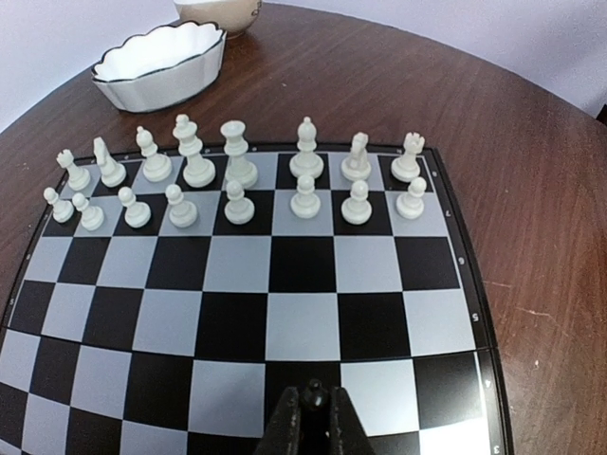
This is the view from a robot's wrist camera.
What's the distance to pixel x=198, y=41 from the camera position? Round it.
0.30 m.

How far away does pixel x=272, y=428 sit from the point where this was shot? Round it.
0.07 m.

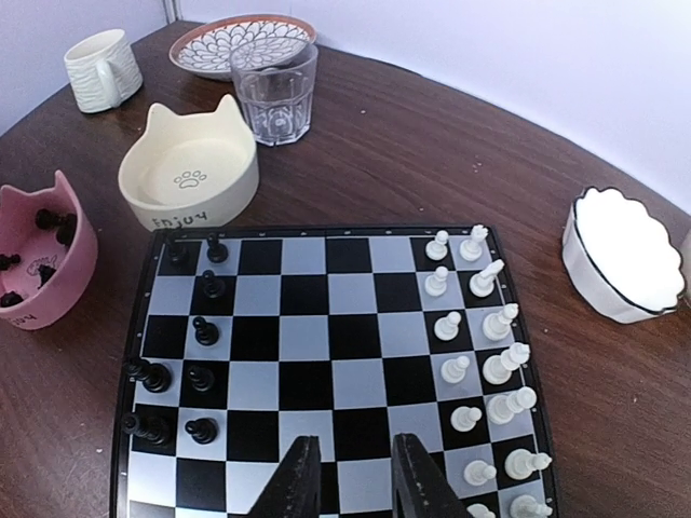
What's the distance to pixel x=244, y=268 from the camera position? Round it.
0.26 m.

How far away does pixel x=159, y=392 sit from the point where this was shot? Round it.
0.20 m.

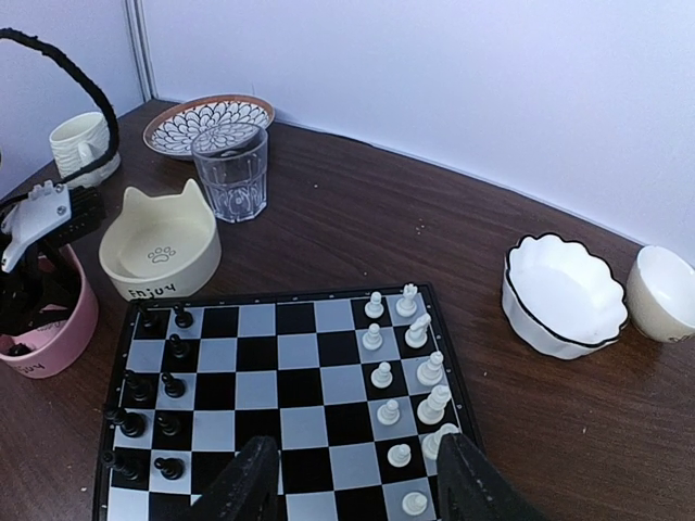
What's the distance to pixel x=588, y=29 from the camera position? Round it.
0.33 m.

How far away does pixel x=184, y=93 sit from the point where this was shot? Round it.
0.67 m.

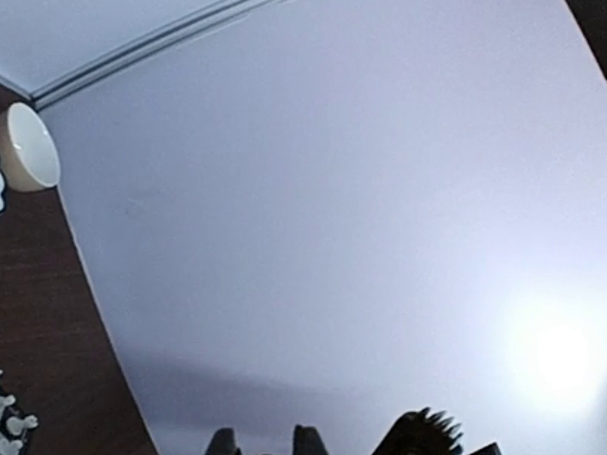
What's the distance to pixel x=266, y=118 from the camera position? Round it.
0.79 m.

How far away does pixel x=434, y=220 sit from the point where this was shot? Round it.
0.77 m.

